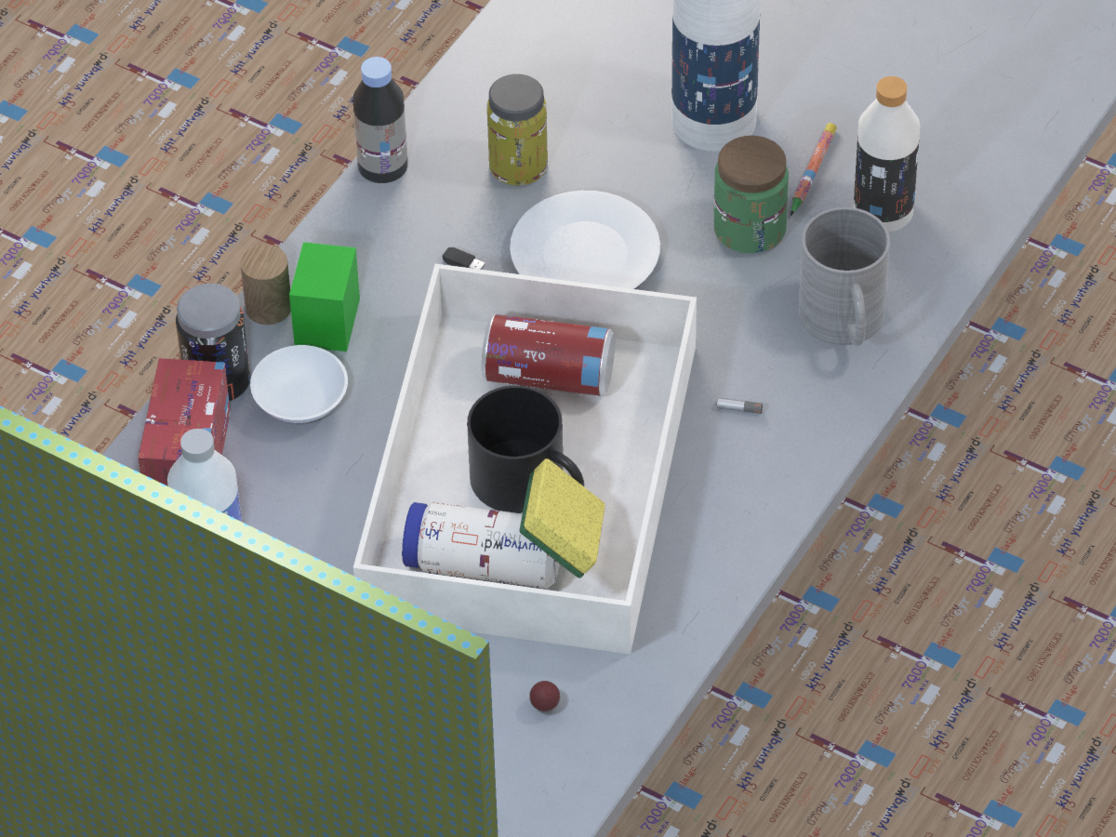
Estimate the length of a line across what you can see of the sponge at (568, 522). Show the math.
True size ≈ 8.4 cm
Edge pixels: (527, 490), (598, 545)
Size in pixels = √((598 - 527)² + (545 - 490)²) = 90 px
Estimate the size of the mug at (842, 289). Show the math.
True size ≈ 13.6 cm
Edge pixels: (840, 344), (847, 207)
Size in pixels = √((847 - 840)² + (344 - 207)²) = 137 px
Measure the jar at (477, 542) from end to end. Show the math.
True size ≈ 13.5 cm
Edge pixels: (403, 533), (545, 552)
Size in pixels = √((545 - 403)² + (552 - 533)²) = 143 px
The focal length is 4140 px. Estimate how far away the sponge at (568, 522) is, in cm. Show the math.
Distance from the camera = focal length · true size / size in pixels = 4140 · 8.4 / 90 = 386.4 cm
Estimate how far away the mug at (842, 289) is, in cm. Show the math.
Distance from the camera = focal length · true size / size in pixels = 4140 · 13.6 / 137 = 411.0 cm
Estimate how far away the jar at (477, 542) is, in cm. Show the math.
Distance from the camera = focal length · true size / size in pixels = 4140 · 13.5 / 143 = 390.8 cm
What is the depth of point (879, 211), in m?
4.155
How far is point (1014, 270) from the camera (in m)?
5.128
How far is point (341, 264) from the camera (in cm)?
405.8
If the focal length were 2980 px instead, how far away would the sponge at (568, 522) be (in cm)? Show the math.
Distance from the camera = focal length · true size / size in pixels = 2980 · 8.4 / 90 = 278.1 cm
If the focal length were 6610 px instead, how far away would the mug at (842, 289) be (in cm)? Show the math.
Distance from the camera = focal length · true size / size in pixels = 6610 · 13.6 / 137 = 656.2 cm
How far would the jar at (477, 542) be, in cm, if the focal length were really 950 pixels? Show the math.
Distance from the camera = focal length · true size / size in pixels = 950 · 13.5 / 143 = 89.7 cm
